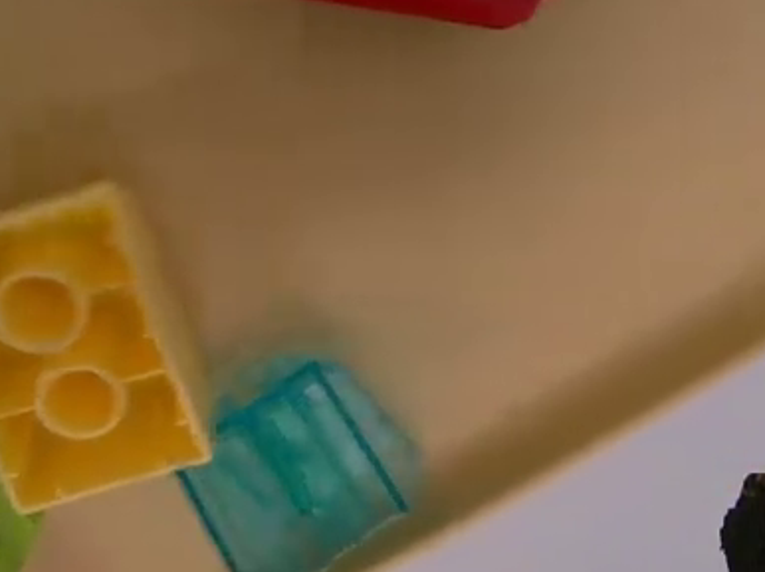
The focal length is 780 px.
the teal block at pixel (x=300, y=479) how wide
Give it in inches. Around 1.4 inches across.
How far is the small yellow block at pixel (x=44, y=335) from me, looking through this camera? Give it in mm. The camera is 112 millimeters from the small yellow block at pixel (x=44, y=335).
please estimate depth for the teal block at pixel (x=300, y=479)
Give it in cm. Estimated at 13.3 centimeters.
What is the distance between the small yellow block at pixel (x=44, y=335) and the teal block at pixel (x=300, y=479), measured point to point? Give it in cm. Close to 5.0 centimeters.
